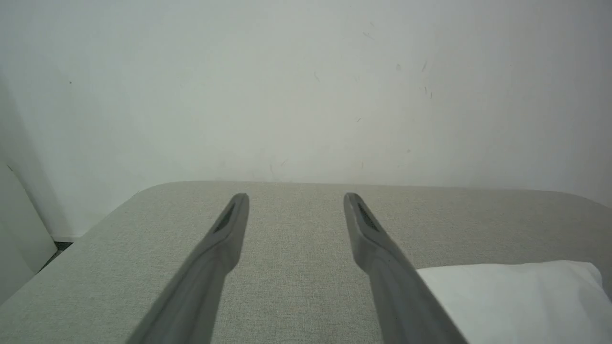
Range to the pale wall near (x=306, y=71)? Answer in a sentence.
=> The pale wall near (x=306, y=71) is at a depth of 57.7 cm.
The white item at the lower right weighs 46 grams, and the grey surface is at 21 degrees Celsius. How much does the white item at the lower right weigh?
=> 46 grams
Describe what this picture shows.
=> Two grey gripper fingers reach over a grey, fabric-like surface in front of a plain pale wall, with a white, cloth-like item at the lower right.
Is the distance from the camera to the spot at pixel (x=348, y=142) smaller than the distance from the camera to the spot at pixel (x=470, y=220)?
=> No
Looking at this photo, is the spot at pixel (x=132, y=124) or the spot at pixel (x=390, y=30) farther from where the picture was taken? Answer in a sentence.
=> Of the spot at pixel (x=132, y=124) and the spot at pixel (x=390, y=30), the more distant from the viewpoint is the spot at pixel (x=132, y=124).
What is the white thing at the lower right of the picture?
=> It looks like a piece of white cloth, partly out of view.
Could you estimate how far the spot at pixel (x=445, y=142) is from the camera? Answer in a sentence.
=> The camera is separated from the spot at pixel (x=445, y=142) by 65.3 cm.
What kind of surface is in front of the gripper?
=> A grey, fabric-like surface
